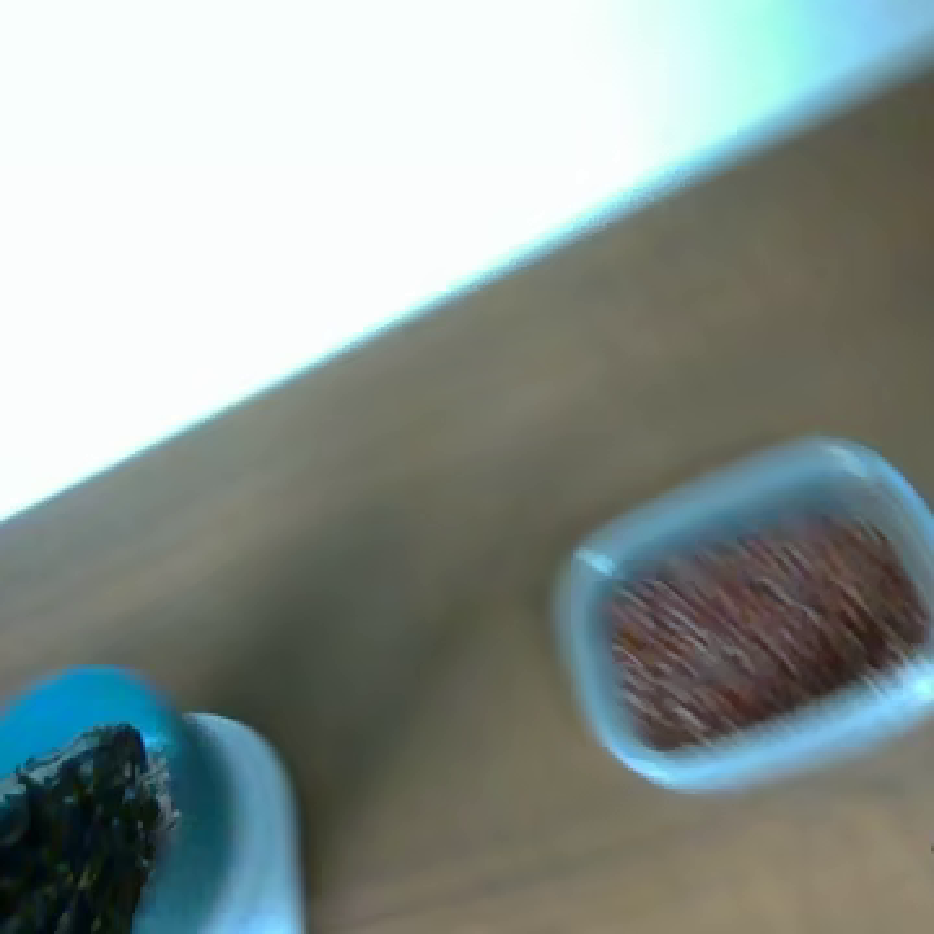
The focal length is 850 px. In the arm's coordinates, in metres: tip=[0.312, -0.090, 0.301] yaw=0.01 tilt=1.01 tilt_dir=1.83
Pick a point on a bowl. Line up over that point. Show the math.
Bowl: pixel (815, 476)
Going straight down, the gripper lands at: (848, 910)
Error right in the picture ≈ 0.019 m (measured parallel to the ground, though from here the point appears left of the landing spot)
Error up in the picture ≈ 0.167 m
Picture right, in the arm's axes = (cos(yaw), sin(yaw)) = (cos(0.01), sin(0.01)) = (1.000, 0.010)
Picture up, in the arm's axes = (-sin(yaw), cos(yaw)) = (-0.010, 1.000)
Move = error right × picture right + error up × picture up = 0.019 × (1.000, 0.010) + 0.167 × (-0.010, 1.000) = (0.017, 0.167) m
Target = tip + move = (0.312, -0.090) + (0.017, 0.167) = (0.329, 0.077) m
Distance to move = √(0.017² + 0.167²) = 0.168 m
Lined up before moving (within 0.02 m)? 0.168 ≥ 0.02, so no
